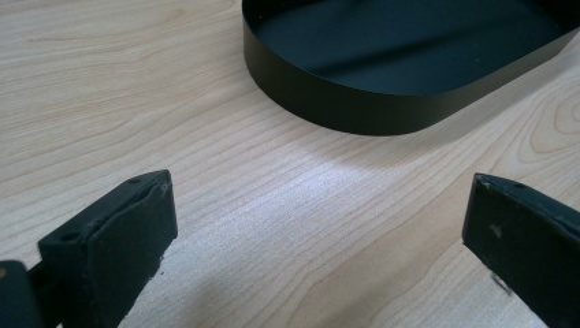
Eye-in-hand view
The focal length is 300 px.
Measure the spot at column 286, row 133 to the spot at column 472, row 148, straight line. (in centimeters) Approx. 10.5 cm
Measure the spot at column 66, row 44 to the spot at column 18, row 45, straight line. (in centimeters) Approx. 2.5 cm
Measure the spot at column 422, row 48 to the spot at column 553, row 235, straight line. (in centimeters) Approx. 19.2 cm
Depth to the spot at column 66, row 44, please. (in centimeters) Approx. 18.6 cm
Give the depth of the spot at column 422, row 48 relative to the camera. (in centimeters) Approx. 21.9 cm
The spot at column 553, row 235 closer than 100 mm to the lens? Yes
